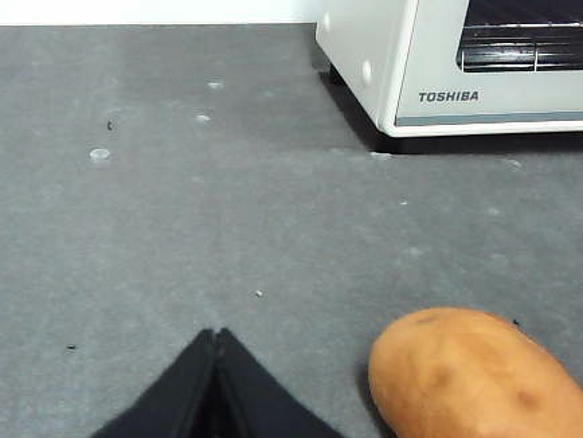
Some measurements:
distance left right from fingers to the potato at (468, 392)?
[A] left: 8.2 centimeters
[B] right: 8.2 centimeters

B

Robot, how far forward along the tool axis is the potato at (468, 392) from your fingertips?
[A] 10.2 centimeters
[B] 6.3 centimeters

B

on the wrist cam picture how far up or down is the potato at (468, 392) from where the fingers aim
[A] down: 5.0 centimeters
[B] up: 5.0 centimeters

A

